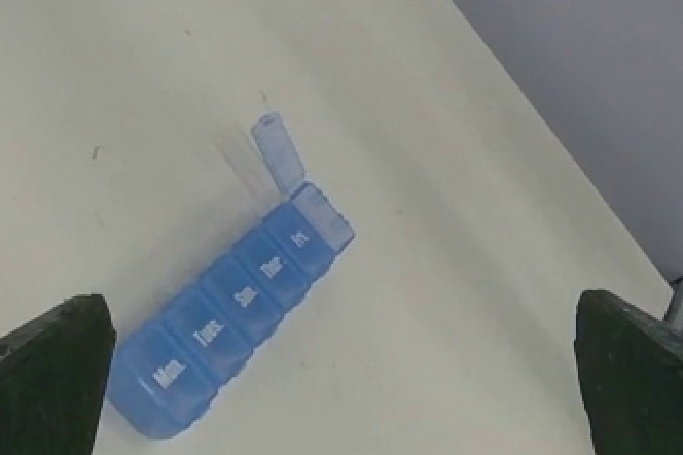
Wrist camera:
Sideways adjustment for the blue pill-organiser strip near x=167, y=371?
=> 6.6 centimeters left or so.
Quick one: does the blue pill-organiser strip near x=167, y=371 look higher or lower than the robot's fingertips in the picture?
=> The blue pill-organiser strip near x=167, y=371 is lower in the picture.
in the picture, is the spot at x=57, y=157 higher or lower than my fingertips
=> In the picture, the spot at x=57, y=157 appears higher than the fingertips.
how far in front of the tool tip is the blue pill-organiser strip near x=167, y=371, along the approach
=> 6.3 centimeters from the fingertips.
